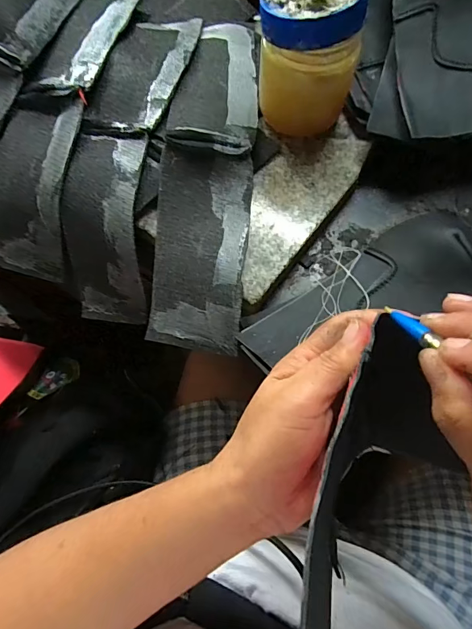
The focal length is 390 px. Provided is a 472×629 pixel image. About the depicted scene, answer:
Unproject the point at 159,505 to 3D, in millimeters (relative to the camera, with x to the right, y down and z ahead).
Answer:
(-42, 105, 213)

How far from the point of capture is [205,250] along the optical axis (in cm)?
30.3

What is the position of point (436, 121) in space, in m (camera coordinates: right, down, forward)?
(0.165, -0.159, 0.321)

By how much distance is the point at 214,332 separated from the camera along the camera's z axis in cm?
28.9

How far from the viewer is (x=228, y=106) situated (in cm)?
34.1

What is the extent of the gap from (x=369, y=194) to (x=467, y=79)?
0.118 m

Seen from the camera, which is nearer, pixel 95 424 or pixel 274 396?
pixel 274 396

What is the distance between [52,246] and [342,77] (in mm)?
279

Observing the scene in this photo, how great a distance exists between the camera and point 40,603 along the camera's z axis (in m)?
0.216

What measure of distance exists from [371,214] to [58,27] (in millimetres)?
341

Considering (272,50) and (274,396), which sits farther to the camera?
(272,50)

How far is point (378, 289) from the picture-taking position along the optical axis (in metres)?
0.285

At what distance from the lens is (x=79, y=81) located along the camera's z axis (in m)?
0.333

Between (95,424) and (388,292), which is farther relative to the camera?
(95,424)

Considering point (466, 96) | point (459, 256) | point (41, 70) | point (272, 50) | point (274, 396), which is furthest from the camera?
point (41, 70)

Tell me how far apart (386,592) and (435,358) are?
233 millimetres

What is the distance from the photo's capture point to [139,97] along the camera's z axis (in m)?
0.344

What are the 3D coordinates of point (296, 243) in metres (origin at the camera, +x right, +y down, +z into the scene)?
(0.048, -0.056, 0.306)

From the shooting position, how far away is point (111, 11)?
37.7 centimetres

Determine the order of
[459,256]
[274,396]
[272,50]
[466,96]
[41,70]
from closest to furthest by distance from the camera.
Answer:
[274,396], [459,256], [272,50], [466,96], [41,70]

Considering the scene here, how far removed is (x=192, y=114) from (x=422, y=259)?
0.220 metres

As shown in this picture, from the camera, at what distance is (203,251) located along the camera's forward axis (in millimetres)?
303

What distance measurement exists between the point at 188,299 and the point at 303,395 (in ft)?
0.438
